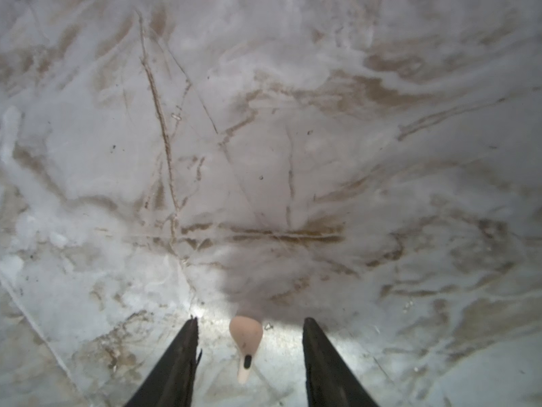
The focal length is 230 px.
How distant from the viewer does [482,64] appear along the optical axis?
10.0cm

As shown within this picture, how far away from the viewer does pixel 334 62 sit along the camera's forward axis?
103 mm

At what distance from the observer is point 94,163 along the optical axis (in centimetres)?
11.3

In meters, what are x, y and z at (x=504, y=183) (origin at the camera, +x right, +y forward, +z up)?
(0.096, 0.103, 0.008)

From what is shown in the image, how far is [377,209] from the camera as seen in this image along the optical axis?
107 mm

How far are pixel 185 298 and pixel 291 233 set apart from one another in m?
0.064

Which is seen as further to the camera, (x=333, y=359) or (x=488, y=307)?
(x=488, y=307)

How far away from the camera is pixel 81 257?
0.388 feet

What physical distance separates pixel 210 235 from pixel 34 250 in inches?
4.21

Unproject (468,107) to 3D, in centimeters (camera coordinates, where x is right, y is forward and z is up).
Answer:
(8.1, 10.1, 3.7)

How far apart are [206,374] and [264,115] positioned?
0.127 meters

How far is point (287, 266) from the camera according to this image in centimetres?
11.1

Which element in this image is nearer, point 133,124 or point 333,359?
point 333,359

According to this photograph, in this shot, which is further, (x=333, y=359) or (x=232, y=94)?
(x=232, y=94)

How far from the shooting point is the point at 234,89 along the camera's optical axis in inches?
4.18

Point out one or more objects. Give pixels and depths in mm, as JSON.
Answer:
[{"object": "grey marbled desk", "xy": [282, 141], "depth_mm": 107}]

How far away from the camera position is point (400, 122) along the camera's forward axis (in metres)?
0.103

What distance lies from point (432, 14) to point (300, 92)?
0.194 feet
